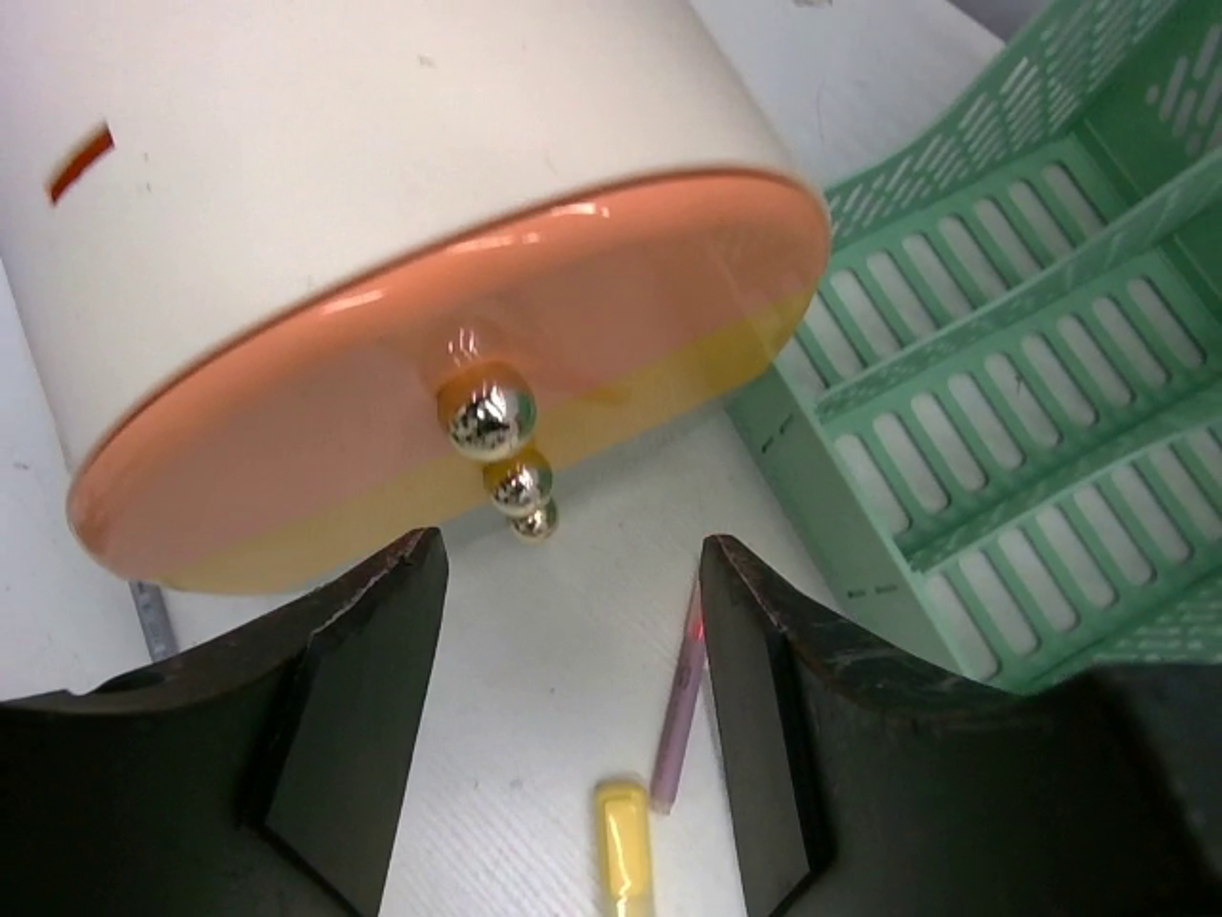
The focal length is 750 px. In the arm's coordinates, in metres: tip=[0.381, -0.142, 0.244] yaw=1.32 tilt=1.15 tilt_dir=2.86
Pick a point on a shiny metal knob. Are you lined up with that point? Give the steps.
Shiny metal knob: pixel (516, 482)
Where the gripper would land if it went straight down: (559, 618)
Offset right in the picture ≈ -0.015 m
Offset up in the picture ≈ 0.034 m
Picture right, in the arm's axes = (cos(yaw), sin(yaw)) = (cos(1.32), sin(1.32)) = (0.248, 0.969)
Picture up, in the arm's axes = (-sin(yaw), cos(yaw)) = (-0.969, 0.248)
Move = offset right × picture right + offset up × picture up = -0.015 × (0.248, 0.969) + 0.034 × (-0.969, 0.248) = (-0.037, -0.006) m
Target = tip + move = (0.381, -0.142) + (-0.037, -0.006) = (0.344, -0.148) m
Distance to move = √((-0.037)² + (-0.006)²) = 0.037 m
Lined up (within 0.02 m)? 0.037 ≥ 0.02, so no
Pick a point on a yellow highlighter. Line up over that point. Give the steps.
Yellow highlighter: pixel (621, 801)
Where the gripper would land if it went straight down: (559, 618)
Offset right in the picture ≈ 0.030 m
Offset up in the picture ≈ -0.082 m
Picture right, in the arm's axes = (cos(yaw), sin(yaw)) = (cos(1.32), sin(1.32)) = (0.248, 0.969)
Picture up, in the arm's axes = (-sin(yaw), cos(yaw)) = (-0.969, 0.248)
Move = offset right × picture right + offset up × picture up = 0.030 × (0.248, 0.969) + (-0.082) × (-0.969, 0.248) = (0.087, 0.009) m
Target = tip + move = (0.381, -0.142) + (0.087, 0.009) = (0.468, -0.133) m
Distance to move = √(0.087² + 0.009²) = 0.087 m
Lined up before the move (within 0.02 m)? 0.087 ≥ 0.02, so no
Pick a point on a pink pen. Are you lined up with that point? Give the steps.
Pink pen: pixel (680, 707)
Where the gripper would land if it went straight down: (559, 618)
Offset right in the picture ≈ 0.059 m
Offset up in the picture ≈ -0.042 m
Picture right, in the arm's axes = (cos(yaw), sin(yaw)) = (cos(1.32), sin(1.32)) = (0.248, 0.969)
Picture up, in the arm's axes = (-sin(yaw), cos(yaw)) = (-0.969, 0.248)
Move = offset right × picture right + offset up × picture up = 0.059 × (0.248, 0.969) + (-0.042) × (-0.969, 0.248) = (0.055, 0.047) m
Target = tip + move = (0.381, -0.142) + (0.055, 0.047) = (0.436, -0.095) m
Distance to move = √(0.055² + 0.047²) = 0.072 m
Lined up (within 0.02 m)? 0.072 ≥ 0.02, so no
